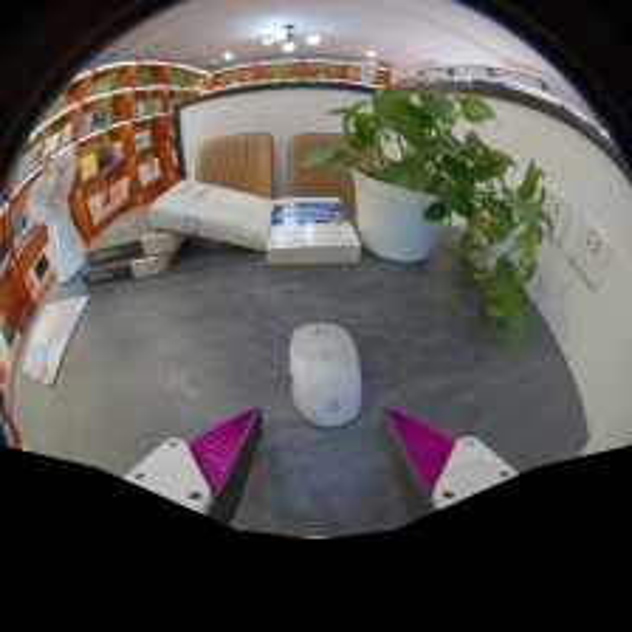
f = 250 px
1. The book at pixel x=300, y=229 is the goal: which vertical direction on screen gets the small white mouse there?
up
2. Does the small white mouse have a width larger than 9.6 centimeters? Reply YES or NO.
NO
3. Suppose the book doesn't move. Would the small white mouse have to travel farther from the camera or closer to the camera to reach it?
farther
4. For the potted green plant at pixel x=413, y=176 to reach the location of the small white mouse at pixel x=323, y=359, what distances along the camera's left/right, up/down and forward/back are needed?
9.6 centimeters to the left / 18.4 centimeters down / 0.8 centimeters back
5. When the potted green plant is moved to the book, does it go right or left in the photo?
left
